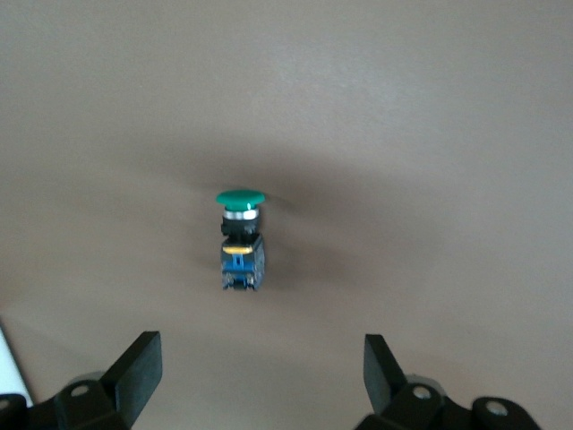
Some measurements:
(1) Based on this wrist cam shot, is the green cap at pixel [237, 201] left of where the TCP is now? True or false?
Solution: True
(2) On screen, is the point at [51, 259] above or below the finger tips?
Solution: Above
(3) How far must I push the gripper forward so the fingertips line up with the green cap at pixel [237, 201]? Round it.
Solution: 11 cm
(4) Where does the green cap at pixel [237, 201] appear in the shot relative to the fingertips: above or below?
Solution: Above
